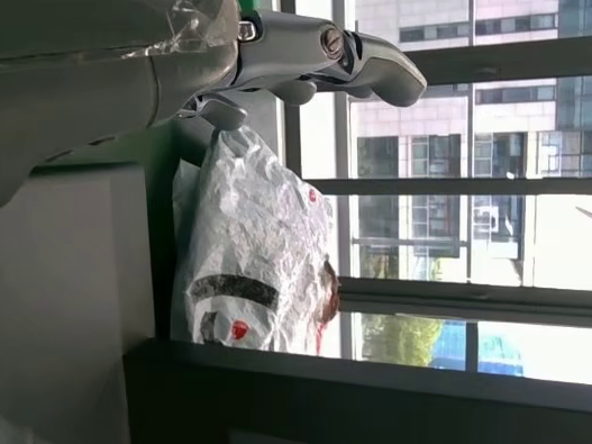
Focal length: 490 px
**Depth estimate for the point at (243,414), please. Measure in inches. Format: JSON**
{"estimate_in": 13}

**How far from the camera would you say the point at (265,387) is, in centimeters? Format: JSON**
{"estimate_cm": 31}

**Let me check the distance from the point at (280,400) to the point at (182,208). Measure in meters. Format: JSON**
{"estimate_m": 0.20}

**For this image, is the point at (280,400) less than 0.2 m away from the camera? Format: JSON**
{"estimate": false}

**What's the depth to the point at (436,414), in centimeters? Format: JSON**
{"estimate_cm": 28}

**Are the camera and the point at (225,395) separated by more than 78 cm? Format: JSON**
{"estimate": false}

